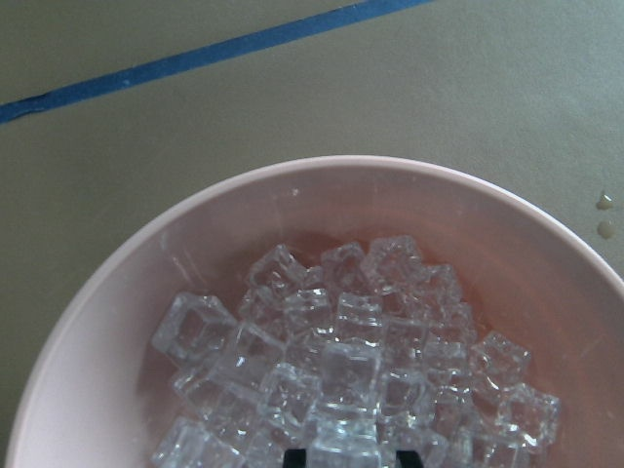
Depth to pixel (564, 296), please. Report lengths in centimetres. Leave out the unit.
15.1

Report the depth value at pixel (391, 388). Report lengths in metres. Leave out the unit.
0.181

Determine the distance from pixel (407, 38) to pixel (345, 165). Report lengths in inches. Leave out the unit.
5.6

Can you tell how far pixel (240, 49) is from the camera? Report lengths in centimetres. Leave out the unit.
24.4

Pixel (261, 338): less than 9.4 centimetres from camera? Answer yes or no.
no

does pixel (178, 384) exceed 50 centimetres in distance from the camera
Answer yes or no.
no

